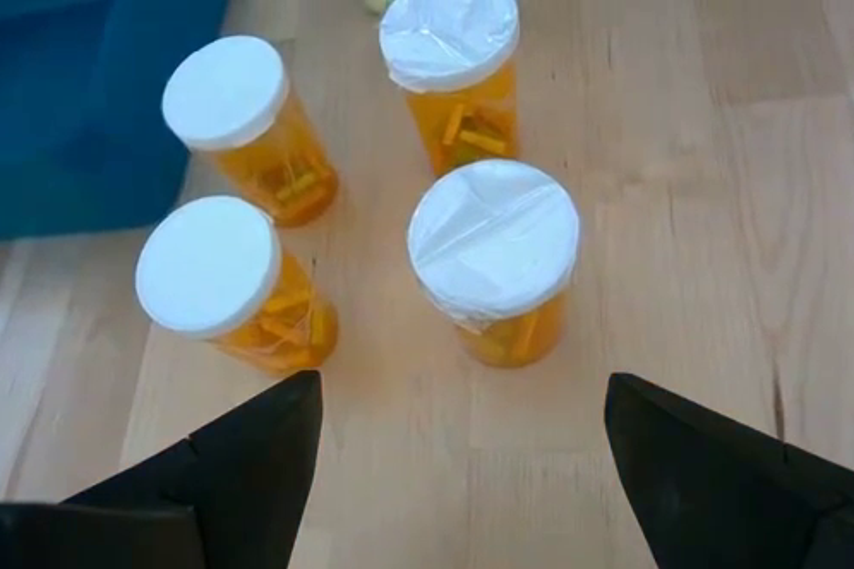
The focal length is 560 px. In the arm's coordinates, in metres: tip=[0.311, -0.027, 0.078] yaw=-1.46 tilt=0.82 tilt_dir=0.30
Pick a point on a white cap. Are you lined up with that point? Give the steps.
White cap: at (210, 256)
Spot straight below the gripper: (495, 479)
Offset right in the picture ≈ -0.076 m
Offset up in the picture ≈ 0.057 m
Picture right, in the arm's axes = (cos(yaw), sin(yaw)) = (cos(-1.46), sin(-1.46)) = (0.111, -0.994)
Picture up, in the arm's axes = (-sin(yaw), cos(yaw)) = (0.994, 0.111)
Move = offset right · picture right + offset up · picture up = -0.076 · (0.111, -0.994) + 0.057 · (0.994, 0.111) = (0.048, 0.082) m
Target = tip + move = (0.311, -0.027) + (0.048, 0.082) = (0.359, 0.055) m
Distance to move = √(0.048² + 0.082²) = 0.095 m
Lined up (within 0.02 m)? 0.095 ≥ 0.02, so no
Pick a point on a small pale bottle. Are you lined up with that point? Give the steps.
Small pale bottle: at (225, 290)
Spot straight below the gripper: (495, 479)
Offset right in the picture ≈ -0.070 m
Offset up in the picture ≈ 0.044 m
Picture right, in the arm's axes = (cos(yaw), sin(yaw)) = (cos(-1.46), sin(-1.46)) = (0.111, -0.994)
Picture up, in the arm's axes = (-sin(yaw), cos(yaw)) = (0.994, 0.111)
Move = offset right · picture right + offset up · picture up = -0.070 · (0.111, -0.994) + 0.044 · (0.994, 0.111) = (0.036, 0.074) m
Target = tip + move = (0.311, -0.027) + (0.036, 0.074) = (0.347, 0.047) m
Distance to move = √(0.036² + 0.074²) = 0.082 m
Lined up (within 0.02 m)? 0.082 ≥ 0.02, so no
